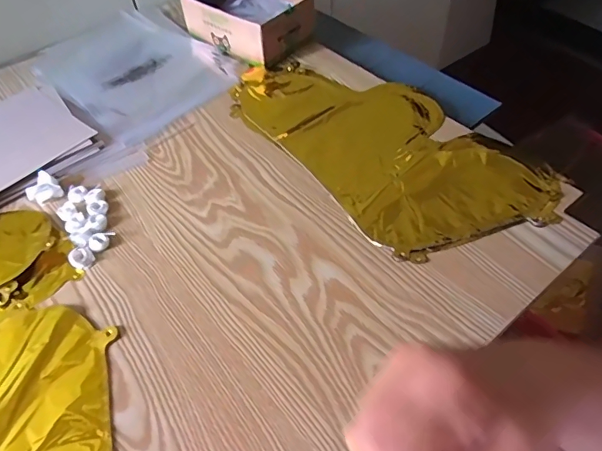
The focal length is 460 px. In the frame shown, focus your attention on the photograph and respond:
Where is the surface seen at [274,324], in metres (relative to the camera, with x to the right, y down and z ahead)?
(-0.025, 0.094, 0.435)

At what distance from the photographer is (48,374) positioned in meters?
0.413

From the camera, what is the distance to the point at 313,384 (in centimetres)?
39.6

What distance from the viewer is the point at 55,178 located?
55.8 centimetres

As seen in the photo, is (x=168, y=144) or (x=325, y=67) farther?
(x=325, y=67)

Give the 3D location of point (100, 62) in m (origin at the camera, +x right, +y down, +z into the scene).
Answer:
(-0.318, -0.259, 0.729)

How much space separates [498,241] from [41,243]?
0.488m

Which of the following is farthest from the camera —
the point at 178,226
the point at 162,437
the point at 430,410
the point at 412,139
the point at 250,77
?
the point at 250,77

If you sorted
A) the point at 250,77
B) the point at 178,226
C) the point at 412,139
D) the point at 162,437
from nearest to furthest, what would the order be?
the point at 162,437
the point at 178,226
the point at 412,139
the point at 250,77

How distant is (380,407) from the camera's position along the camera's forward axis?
19.8cm

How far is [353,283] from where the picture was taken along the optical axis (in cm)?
45.8

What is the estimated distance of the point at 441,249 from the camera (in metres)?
0.478

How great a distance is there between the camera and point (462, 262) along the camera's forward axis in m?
0.467

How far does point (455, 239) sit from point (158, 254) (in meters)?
0.318

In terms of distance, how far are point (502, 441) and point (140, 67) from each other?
2.329 ft

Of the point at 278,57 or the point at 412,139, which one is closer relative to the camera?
the point at 412,139

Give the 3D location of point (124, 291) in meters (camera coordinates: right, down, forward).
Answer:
(-0.179, 0.067, 0.468)

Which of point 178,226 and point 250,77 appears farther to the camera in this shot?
point 250,77

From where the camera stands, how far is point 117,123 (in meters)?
0.635

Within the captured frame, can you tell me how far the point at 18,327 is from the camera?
444mm

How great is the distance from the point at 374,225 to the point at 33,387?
0.359m

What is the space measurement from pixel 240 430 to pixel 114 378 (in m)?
0.125

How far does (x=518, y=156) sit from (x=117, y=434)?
1.737 feet
